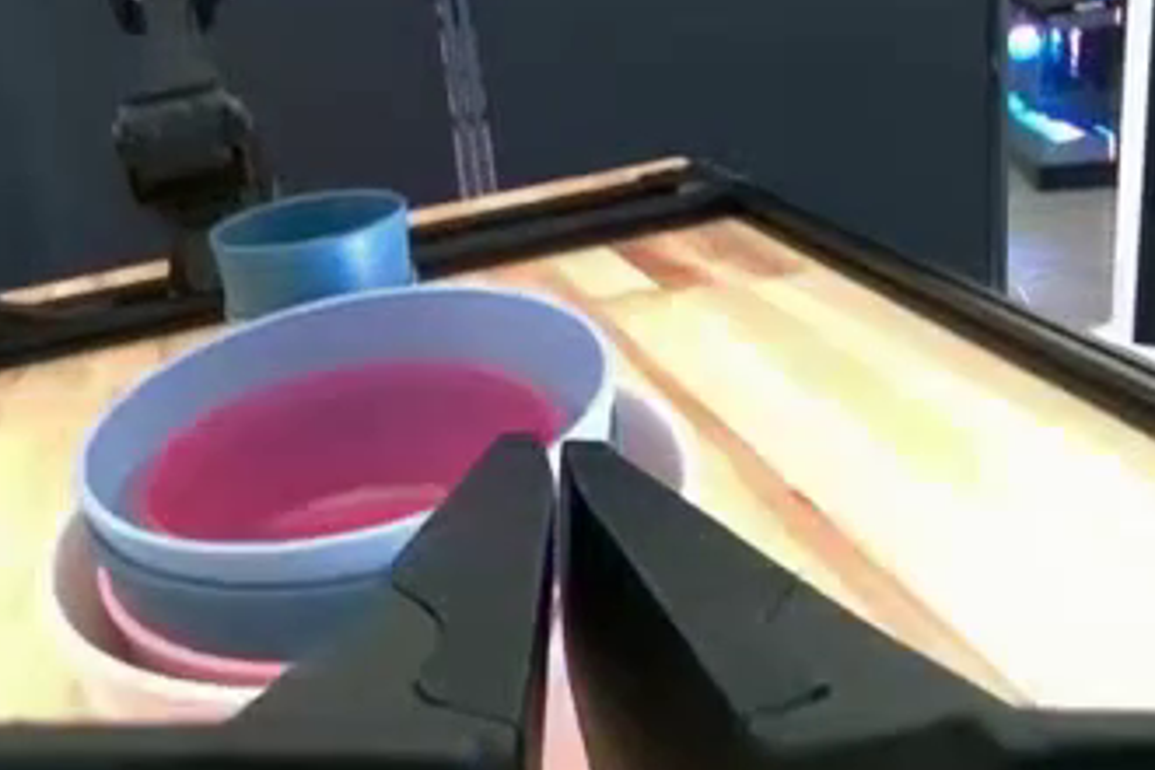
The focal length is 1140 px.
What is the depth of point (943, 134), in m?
1.97
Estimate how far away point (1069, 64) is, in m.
3.62
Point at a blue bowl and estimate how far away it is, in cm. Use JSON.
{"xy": [320, 260], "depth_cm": 41.9}
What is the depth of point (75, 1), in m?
1.74
